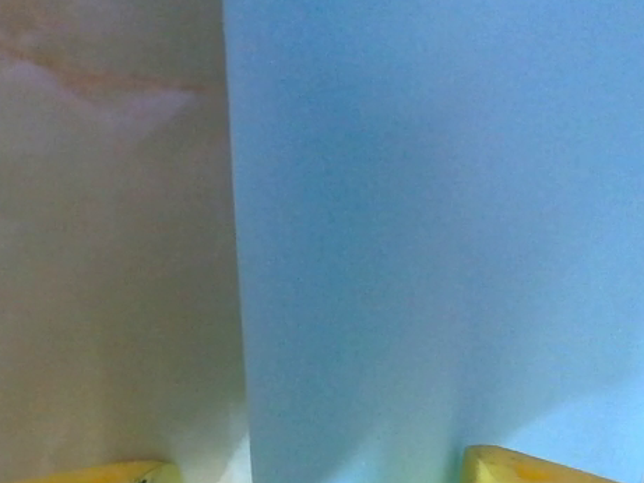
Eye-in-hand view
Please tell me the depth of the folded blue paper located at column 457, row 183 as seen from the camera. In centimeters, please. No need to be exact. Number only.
8
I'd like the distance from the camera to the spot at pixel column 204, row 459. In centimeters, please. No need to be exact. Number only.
9
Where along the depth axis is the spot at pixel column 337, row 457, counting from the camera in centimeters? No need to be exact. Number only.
9
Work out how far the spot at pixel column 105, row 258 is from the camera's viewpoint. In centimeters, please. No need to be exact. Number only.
7
